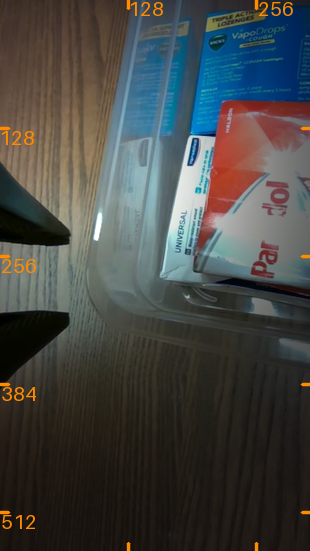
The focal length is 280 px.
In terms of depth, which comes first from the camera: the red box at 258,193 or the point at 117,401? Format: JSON {"estimate": "red box at 258,193"}
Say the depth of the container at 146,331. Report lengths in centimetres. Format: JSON {"estimate_cm": 18.9}
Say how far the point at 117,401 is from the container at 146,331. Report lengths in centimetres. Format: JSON {"estimate_cm": 5.0}
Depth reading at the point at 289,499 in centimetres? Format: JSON {"estimate_cm": 15.3}
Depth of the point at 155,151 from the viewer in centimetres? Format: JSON {"estimate_cm": 20.8}
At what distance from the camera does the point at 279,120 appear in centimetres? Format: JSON {"estimate_cm": 14.3}
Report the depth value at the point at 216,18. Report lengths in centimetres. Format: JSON {"estimate_cm": 17.0}
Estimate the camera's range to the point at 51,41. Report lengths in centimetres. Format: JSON {"estimate_cm": 25.6}
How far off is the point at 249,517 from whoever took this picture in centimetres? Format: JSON {"estimate_cm": 15.6}
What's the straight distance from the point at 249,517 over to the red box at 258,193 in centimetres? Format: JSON {"estimate_cm": 17.8}
